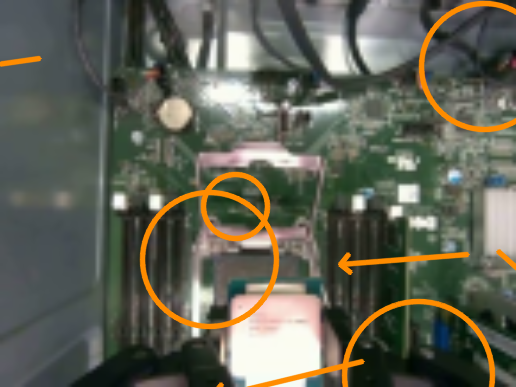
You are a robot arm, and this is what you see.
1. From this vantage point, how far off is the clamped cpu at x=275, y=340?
Depth: 14.3 centimeters.
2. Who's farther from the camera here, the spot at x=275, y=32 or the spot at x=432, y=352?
Farther: the spot at x=275, y=32
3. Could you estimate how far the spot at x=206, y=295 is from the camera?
It's about 19.6 centimeters away.
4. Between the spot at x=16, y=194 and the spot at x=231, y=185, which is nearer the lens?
The spot at x=16, y=194 is closest.
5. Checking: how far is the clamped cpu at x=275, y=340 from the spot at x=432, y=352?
About 6.5 centimeters, straight-line.
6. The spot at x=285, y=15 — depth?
It's roughly 14.2 centimeters from the lens.
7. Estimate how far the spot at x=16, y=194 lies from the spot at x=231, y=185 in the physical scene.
Around 11.0 centimeters, point to point.
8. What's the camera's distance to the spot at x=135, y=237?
Estimated at 19.6 centimeters.
